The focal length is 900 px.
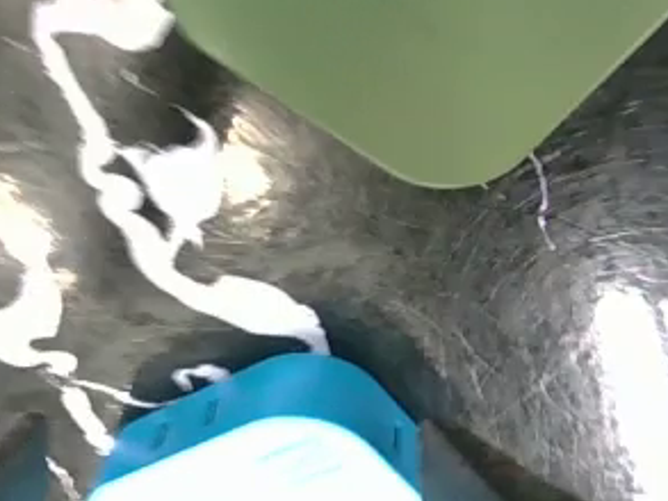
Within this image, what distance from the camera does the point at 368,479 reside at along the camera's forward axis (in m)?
0.16

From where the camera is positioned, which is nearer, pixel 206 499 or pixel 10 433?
pixel 10 433

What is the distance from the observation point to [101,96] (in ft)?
0.44

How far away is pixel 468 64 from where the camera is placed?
0.311ft

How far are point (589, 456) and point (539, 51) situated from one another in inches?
4.00

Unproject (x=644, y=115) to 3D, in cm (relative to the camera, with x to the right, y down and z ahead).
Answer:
(4.2, -1.8, 12.9)

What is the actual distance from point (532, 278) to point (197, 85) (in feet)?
0.20

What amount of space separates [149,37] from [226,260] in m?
0.04

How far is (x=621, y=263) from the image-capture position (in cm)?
14.4

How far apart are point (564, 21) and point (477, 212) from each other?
0.05m

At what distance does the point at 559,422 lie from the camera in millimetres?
167

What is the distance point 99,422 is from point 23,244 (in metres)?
0.05

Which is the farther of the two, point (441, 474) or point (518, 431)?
point (518, 431)

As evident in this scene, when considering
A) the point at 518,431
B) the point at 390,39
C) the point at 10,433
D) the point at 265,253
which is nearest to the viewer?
the point at 390,39

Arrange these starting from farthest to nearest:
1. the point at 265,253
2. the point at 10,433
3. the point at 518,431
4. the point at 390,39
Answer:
1. the point at 518,431
2. the point at 265,253
3. the point at 10,433
4. the point at 390,39

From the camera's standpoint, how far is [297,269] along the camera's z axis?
0.494ft

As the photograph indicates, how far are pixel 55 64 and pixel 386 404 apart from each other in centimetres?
8.2

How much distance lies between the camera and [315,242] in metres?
0.15

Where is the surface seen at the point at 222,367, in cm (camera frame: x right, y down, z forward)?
(-2.1, 2.2, 16.6)

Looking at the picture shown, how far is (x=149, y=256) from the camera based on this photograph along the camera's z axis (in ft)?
0.50

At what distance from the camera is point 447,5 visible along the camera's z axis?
91 millimetres

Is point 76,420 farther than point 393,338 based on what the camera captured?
Yes

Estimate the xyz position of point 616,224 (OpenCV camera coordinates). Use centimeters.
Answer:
(4.2, -0.4, 14.0)
